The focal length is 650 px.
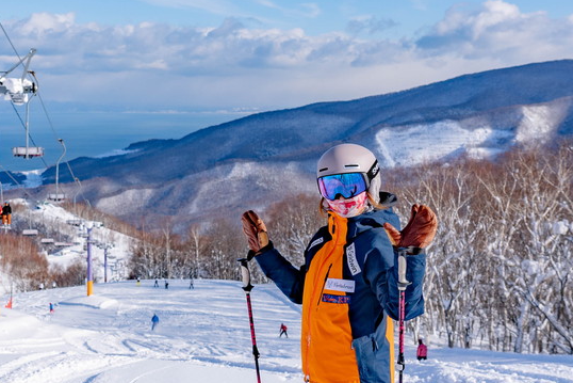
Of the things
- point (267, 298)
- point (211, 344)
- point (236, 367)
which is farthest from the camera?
point (267, 298)

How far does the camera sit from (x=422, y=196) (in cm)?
3290

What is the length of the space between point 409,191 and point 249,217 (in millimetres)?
31537

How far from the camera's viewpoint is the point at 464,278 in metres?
33.0

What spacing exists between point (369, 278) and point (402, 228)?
1.28ft

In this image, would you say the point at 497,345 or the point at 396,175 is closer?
the point at 497,345

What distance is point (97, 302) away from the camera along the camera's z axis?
31.4 metres

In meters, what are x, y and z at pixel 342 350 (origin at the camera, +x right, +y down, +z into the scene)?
(0.26, 0.83, 3.58)

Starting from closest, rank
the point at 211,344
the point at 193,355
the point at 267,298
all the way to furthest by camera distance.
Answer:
the point at 193,355, the point at 211,344, the point at 267,298

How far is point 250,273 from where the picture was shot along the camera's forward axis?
437cm

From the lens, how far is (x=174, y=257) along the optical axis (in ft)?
236

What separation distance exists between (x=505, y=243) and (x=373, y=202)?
27623mm

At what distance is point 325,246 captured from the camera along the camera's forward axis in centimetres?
378

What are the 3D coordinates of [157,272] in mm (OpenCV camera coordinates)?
(-13588, 8475, 66863)

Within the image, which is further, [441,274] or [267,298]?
[267,298]

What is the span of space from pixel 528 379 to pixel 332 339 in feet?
19.3

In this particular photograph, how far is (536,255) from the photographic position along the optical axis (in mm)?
27943

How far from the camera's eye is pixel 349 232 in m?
3.72

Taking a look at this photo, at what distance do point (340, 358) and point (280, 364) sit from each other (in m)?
6.57

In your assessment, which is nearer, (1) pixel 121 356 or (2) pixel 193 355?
(1) pixel 121 356

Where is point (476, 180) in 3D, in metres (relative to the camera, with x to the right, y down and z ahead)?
(10.91, -0.66, 42.45)

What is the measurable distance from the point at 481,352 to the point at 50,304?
2102 centimetres

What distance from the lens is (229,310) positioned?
30.3 m
